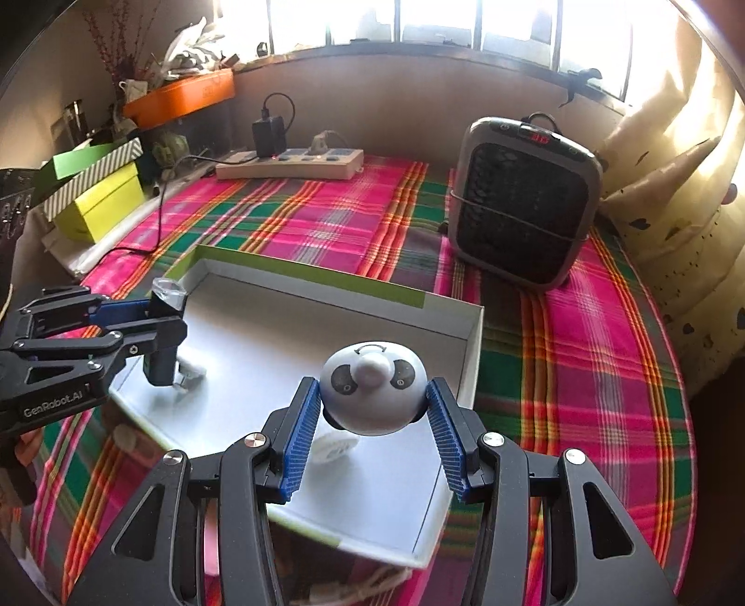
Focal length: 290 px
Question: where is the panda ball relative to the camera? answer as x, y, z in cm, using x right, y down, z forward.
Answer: [0.1, 3.1, 10.7]

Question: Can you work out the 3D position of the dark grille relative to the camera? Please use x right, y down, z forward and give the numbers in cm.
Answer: [11.4, -7.6, 18.1]

